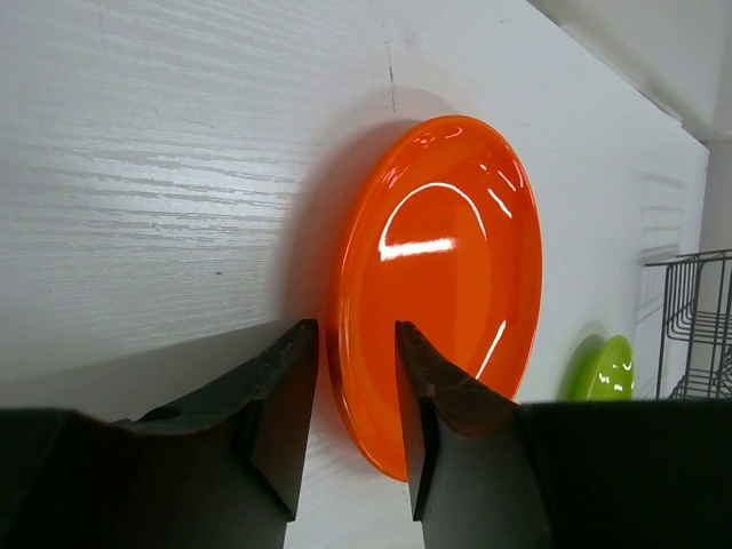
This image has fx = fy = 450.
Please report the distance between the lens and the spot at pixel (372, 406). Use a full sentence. Along the camera's viewing axis, the spot at pixel (372, 406) is 6.6 inches out.
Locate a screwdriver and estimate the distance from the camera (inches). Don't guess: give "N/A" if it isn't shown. N/A
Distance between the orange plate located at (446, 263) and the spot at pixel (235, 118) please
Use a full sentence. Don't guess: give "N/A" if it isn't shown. The estimated distance from the spot at pixel (235, 118) to the orange plate located at (446, 263) is 4.1 inches.
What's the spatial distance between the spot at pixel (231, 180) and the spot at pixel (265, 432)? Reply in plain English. Straight-line distance, the spot at pixel (231, 180) to the spot at pixel (265, 432): 2.8 inches.
